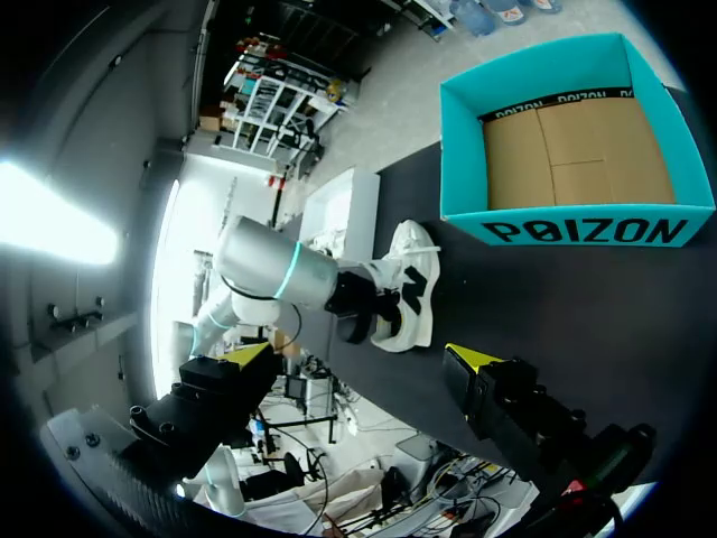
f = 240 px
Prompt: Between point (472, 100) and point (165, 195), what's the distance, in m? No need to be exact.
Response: 5.26 metres.

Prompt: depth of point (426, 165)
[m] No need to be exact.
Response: 0.56 metres.

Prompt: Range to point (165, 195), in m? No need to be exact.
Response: 3.42 metres.

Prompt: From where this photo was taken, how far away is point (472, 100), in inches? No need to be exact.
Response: 14 inches.

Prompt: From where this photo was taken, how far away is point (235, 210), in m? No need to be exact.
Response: 4.43 metres.

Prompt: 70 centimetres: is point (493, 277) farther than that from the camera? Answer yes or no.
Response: No.

